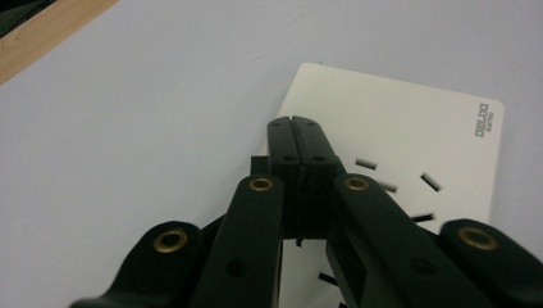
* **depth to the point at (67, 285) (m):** 0.138
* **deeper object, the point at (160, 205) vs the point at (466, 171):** point at (160, 205)
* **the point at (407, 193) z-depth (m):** 0.103
